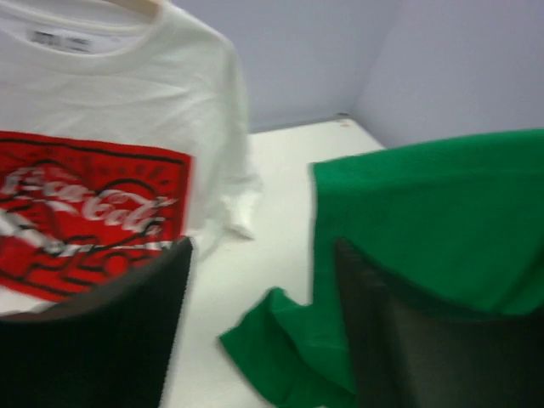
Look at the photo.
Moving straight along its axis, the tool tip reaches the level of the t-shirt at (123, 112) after 24.5 centimetres.
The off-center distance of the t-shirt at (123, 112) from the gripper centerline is 16.2 centimetres to the left.
